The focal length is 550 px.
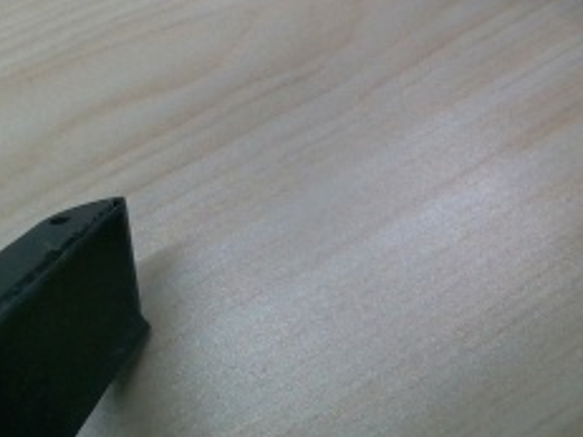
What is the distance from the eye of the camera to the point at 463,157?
106mm

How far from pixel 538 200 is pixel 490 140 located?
1.6 centimetres

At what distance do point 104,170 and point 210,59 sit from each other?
0.033 m

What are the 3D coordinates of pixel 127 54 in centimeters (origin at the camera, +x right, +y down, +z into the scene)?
(-3.6, -3.7, 12.3)

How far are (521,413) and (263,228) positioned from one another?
54 mm

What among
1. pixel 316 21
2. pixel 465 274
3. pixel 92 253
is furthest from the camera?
pixel 316 21

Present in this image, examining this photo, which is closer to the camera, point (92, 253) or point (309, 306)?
point (92, 253)

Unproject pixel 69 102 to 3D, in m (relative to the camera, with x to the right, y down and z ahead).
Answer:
(-0.047, -0.025, 0.118)

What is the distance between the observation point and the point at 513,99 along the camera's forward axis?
110 mm

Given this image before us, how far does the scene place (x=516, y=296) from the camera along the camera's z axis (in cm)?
9.4

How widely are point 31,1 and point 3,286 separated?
0.308 feet

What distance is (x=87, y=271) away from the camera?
7.4 cm

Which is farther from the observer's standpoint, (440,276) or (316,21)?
(316,21)

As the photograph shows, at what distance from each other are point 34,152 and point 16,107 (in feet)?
0.042

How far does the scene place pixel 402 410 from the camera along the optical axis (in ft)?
0.292

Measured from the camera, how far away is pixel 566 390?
3.46 inches

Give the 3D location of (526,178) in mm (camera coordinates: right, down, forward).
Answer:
(46, -8, 103)

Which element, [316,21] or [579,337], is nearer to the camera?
[579,337]

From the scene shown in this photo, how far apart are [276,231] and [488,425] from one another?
0.049 metres

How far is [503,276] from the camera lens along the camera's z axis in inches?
3.78

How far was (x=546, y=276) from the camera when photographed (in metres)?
0.095

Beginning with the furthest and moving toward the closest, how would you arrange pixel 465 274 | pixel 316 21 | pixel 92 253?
pixel 316 21 → pixel 465 274 → pixel 92 253

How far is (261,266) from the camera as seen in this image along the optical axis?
0.330ft
